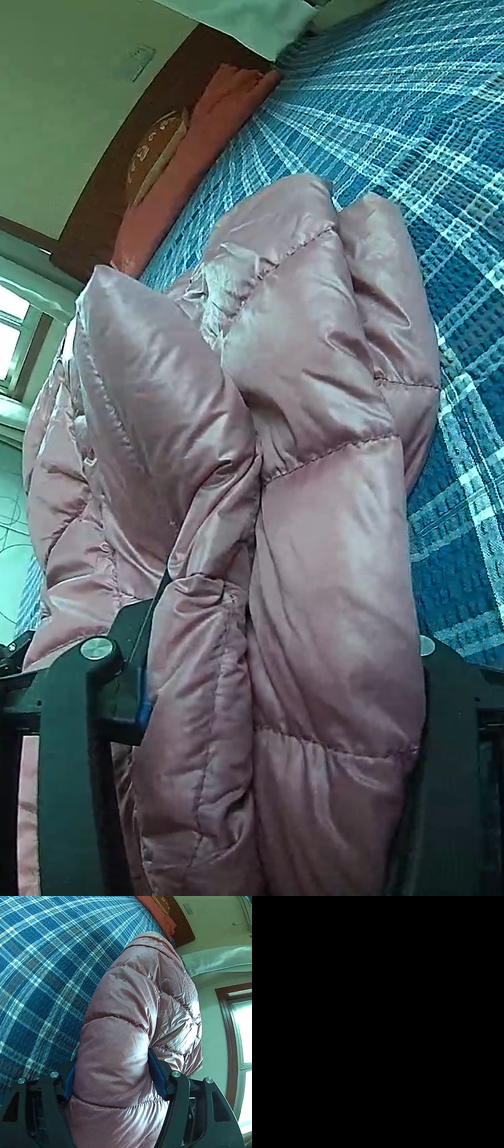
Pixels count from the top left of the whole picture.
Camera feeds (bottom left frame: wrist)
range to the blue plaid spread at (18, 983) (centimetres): 8
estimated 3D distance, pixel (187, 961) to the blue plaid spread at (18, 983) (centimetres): 93
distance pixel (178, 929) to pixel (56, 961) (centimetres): 180
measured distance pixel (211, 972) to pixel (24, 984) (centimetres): 101
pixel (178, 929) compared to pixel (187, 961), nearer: pixel (187, 961)
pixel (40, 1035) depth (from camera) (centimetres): 10
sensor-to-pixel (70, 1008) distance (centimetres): 13
